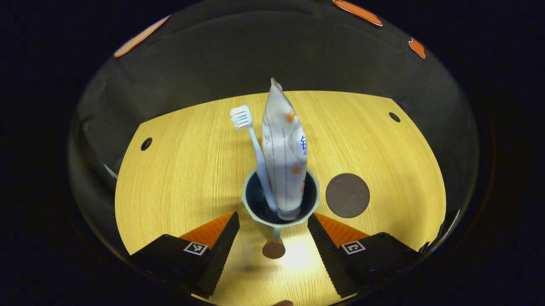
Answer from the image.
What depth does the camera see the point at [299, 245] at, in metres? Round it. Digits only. 0.17
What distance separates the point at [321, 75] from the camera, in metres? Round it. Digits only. 0.32
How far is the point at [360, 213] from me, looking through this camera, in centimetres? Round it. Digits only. 19
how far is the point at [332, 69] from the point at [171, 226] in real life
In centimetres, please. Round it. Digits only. 60
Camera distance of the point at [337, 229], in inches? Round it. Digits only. 4
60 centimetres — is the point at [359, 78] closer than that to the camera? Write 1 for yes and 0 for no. 1
